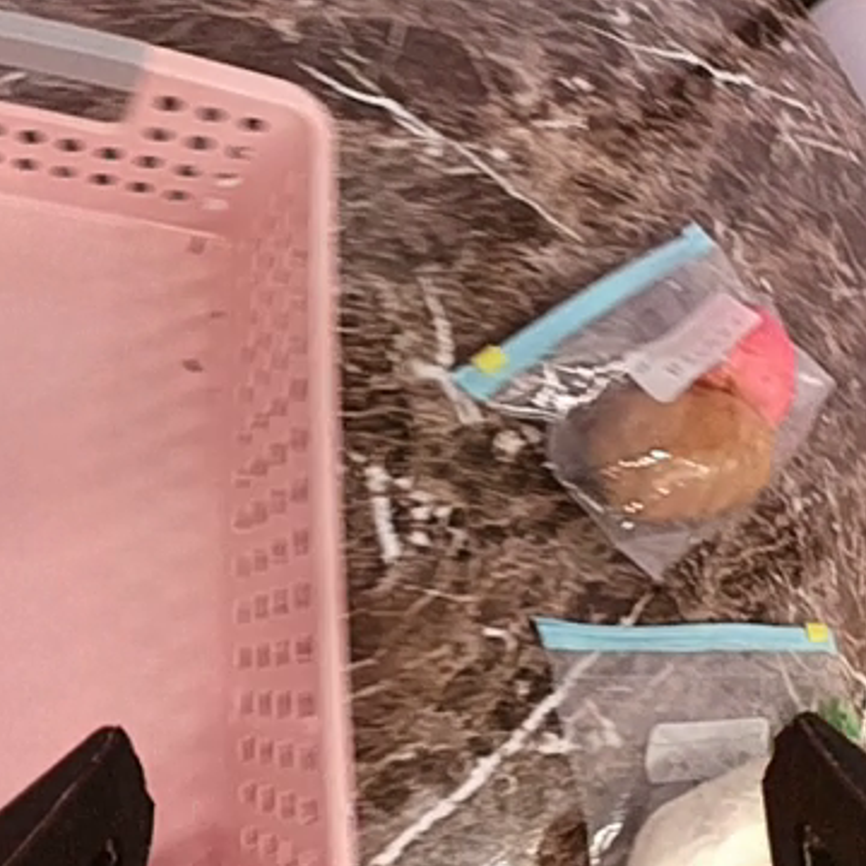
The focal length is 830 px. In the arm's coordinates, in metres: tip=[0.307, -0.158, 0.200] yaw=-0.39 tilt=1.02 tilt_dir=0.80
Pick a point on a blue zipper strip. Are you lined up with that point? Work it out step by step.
Blue zipper strip: pixel (496, 364)
Going straight down, the gripper lands at: (163, 745)
Error right in the picture: about 0.125 m
Error up in the picture: about 0.163 m
Picture right, in the arm's axes = (cos(yaw), sin(yaw)) = (cos(-0.39), sin(-0.39)) = (0.925, -0.380)
Picture up, in the arm's axes = (-sin(yaw), cos(yaw)) = (0.380, 0.925)
Move = error right * picture right + error up * picture up = 0.125 * (0.925, -0.380) + 0.163 * (0.380, 0.925) = (0.178, 0.103) m
Target = tip + move = (0.307, -0.158) + (0.178, 0.103) = (0.485, -0.055) m
Distance to move = sqrt(0.178^2 + 0.103^2) = 0.206 m
Lined up (within 0.02 m)? 0.206 >= 0.02, so no
